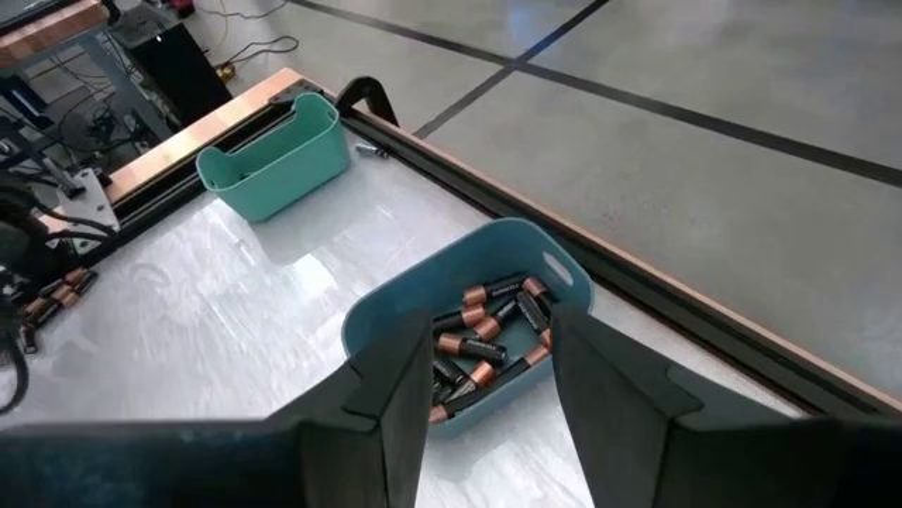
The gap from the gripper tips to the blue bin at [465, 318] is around 22.9 cm.
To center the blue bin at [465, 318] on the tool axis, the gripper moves 0.1 cm right and 10.8 cm down.
